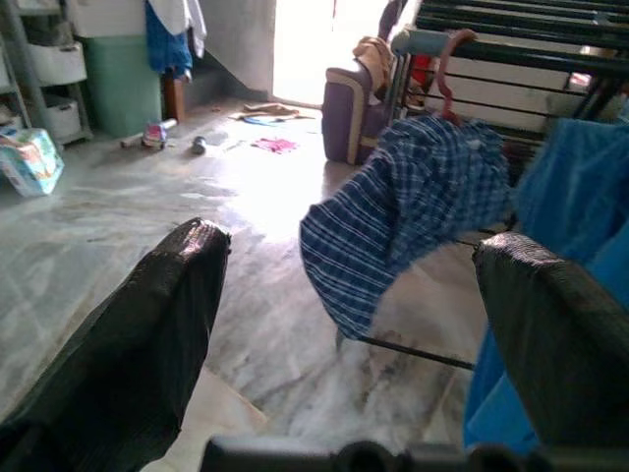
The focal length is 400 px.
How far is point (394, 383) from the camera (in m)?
1.022
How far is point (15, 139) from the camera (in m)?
1.557
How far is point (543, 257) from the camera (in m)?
0.080
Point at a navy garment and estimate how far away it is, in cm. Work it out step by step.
Pixel: (433, 182)
Endpoints: (313, 285), (493, 132)
Size in the image = √((493 − 313)² + (285 − 132)²) = 236 px
Physical size ≈ 32.9 cm
Distance = focal length × physical size ÷ size in the image = 400 × 32.9 ÷ 236 = 55.8 cm
